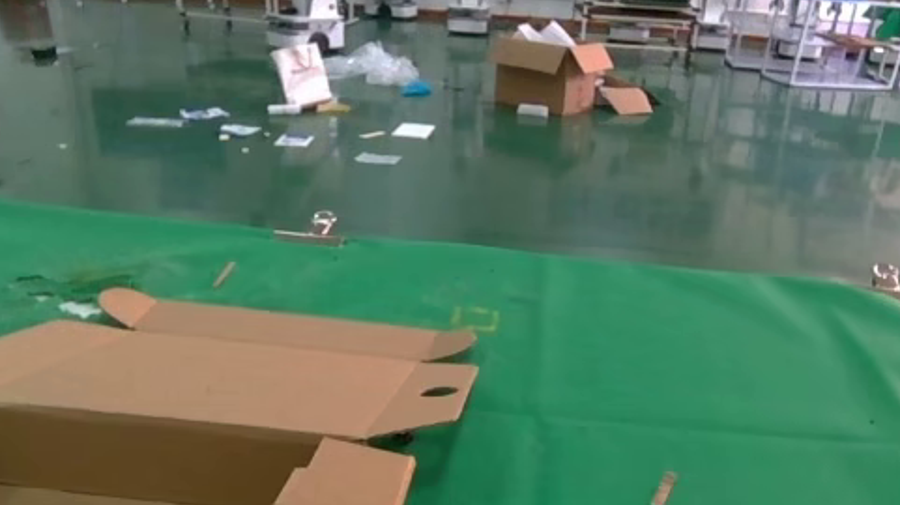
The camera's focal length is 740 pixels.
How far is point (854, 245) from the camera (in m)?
2.87
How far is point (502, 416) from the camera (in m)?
0.51
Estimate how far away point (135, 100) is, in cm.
389.9
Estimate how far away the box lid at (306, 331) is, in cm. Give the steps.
Actual span ~ 29.1 cm
Opposite edges: (102, 306), (462, 351)
Apparent span = sqrt((462 - 102)**2 + (351 - 306)**2) = 363 px
Depth = focal length * actual span / apparent span = 740 * 29.1 / 363 = 59.3 cm
